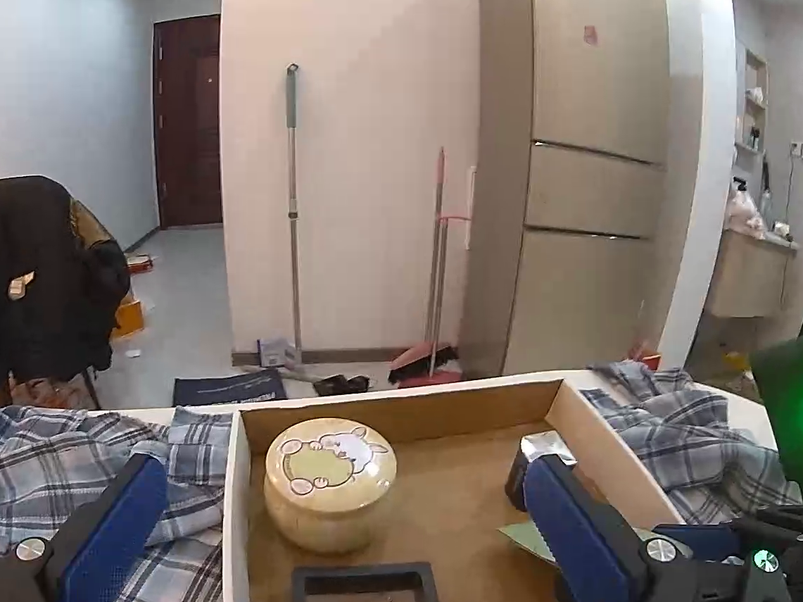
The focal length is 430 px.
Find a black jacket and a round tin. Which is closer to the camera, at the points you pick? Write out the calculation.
Black jacket: at (31, 272), depth ~ 103.3 cm
Round tin: at (330, 484), depth ~ 20.5 cm
Depths: 20.5 < 103.3
Answer: round tin
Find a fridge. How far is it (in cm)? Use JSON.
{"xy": [594, 139], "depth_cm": 100.9}
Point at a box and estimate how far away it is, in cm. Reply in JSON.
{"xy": [235, 561], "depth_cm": 17.5}
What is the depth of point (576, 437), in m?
0.276
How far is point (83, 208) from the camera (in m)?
1.129
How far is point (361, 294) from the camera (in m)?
1.689
